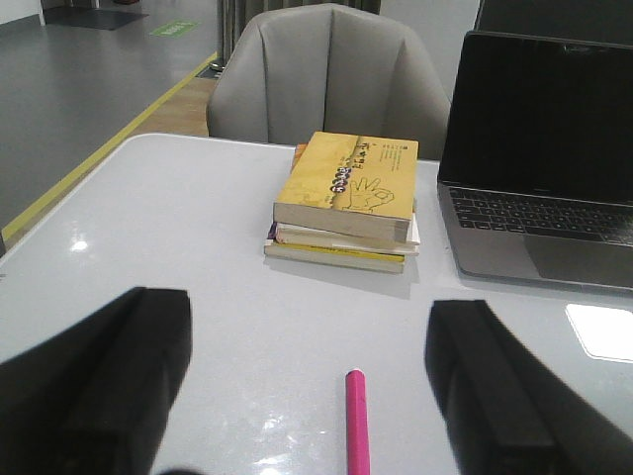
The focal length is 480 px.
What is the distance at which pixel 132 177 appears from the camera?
658mm

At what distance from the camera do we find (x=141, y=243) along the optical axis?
0.535m

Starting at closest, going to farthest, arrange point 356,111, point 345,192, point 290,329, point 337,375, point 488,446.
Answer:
point 488,446, point 337,375, point 290,329, point 345,192, point 356,111

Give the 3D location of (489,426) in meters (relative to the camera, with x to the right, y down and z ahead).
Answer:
(0.026, 0.031, 0.073)

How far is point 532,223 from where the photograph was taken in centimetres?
62.1

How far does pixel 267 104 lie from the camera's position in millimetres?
998

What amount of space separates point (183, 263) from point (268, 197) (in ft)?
0.555

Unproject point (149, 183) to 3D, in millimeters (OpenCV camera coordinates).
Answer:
(-223, -43, 649)

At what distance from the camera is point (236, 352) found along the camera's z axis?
416 millimetres

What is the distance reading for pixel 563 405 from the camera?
7.6 cm

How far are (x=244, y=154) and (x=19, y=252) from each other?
1.109 ft

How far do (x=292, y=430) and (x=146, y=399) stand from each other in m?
0.306

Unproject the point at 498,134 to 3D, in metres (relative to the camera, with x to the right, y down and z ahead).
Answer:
(0.247, -0.111, 0.664)

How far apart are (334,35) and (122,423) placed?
3.366 ft

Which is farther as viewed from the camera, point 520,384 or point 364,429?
point 364,429

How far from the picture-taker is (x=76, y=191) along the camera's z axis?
2.024ft

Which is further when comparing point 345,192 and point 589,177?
point 589,177

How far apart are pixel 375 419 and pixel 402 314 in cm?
12.4

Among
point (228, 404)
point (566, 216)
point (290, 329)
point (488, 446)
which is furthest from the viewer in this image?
point (566, 216)

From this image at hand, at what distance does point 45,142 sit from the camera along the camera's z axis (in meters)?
2.437

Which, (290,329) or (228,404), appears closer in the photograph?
(228,404)

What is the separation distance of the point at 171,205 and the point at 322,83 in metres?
0.537

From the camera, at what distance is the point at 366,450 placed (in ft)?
1.104
